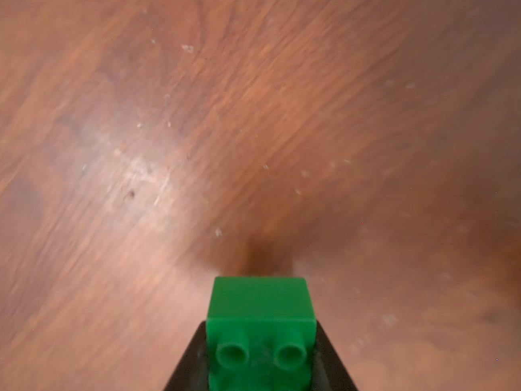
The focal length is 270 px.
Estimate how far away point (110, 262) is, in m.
0.11
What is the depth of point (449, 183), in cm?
11.7
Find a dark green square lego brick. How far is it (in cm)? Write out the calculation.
Pixel: (262, 320)
Opposite edges: (207, 344), (313, 345)
Size in the image = √((313 - 207)² + (345 - 344)²) = 106 px
Actual size ≈ 3.3 cm
Depth = focal length · actual size / size in the image = 270 · 3.3 / 106 = 8.4 cm
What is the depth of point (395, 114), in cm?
10.7
